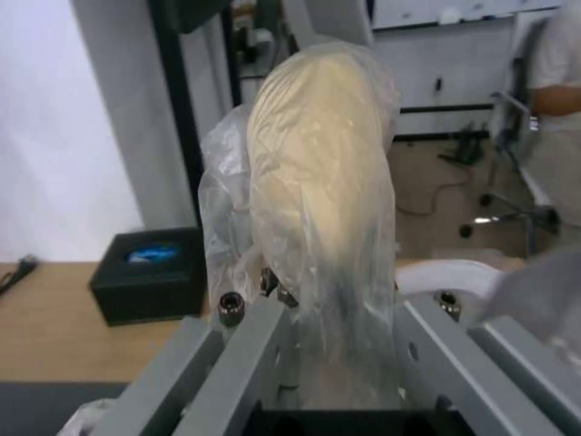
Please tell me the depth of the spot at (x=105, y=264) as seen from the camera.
approximately 0.605 meters
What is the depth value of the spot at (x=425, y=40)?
approximately 2.522 meters
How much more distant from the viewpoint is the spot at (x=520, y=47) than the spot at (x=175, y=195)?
approximately 0.753 meters
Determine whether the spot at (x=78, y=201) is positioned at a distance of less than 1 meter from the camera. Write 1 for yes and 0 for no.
1
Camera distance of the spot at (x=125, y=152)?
approximately 0.643 meters
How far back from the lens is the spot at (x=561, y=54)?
approximately 1.350 meters
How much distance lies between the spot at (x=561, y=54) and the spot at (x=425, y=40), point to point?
approximately 1.316 meters
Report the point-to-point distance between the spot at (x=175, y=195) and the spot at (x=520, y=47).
approximately 1.893 meters
